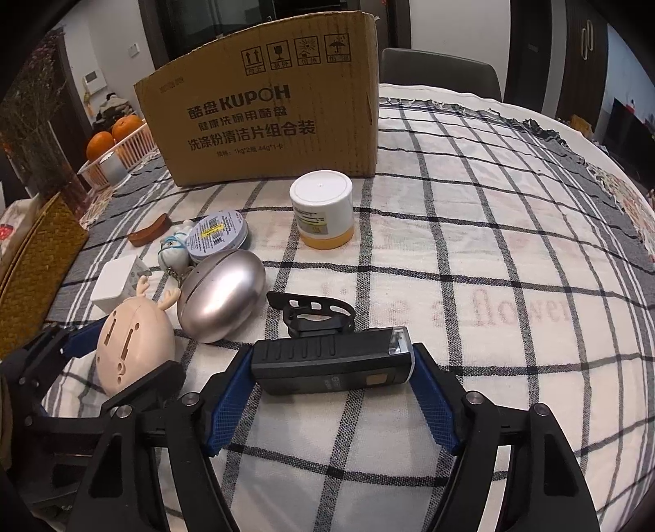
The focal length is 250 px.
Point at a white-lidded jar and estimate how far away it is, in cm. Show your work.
Location: (321, 194)
Endpoints: (294, 211), (353, 208)
Span in the image = √((353 - 294)² + (211 - 208)²) = 59 px
True span ≈ 3.6 cm
Depth = focal length × true span / span in the image = 250 × 3.6 / 59 = 15.3 cm
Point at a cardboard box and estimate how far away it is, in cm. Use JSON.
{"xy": [281, 98], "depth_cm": 15.3}
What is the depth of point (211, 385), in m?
0.08
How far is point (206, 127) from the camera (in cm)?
17.4
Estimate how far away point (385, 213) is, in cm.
18.5
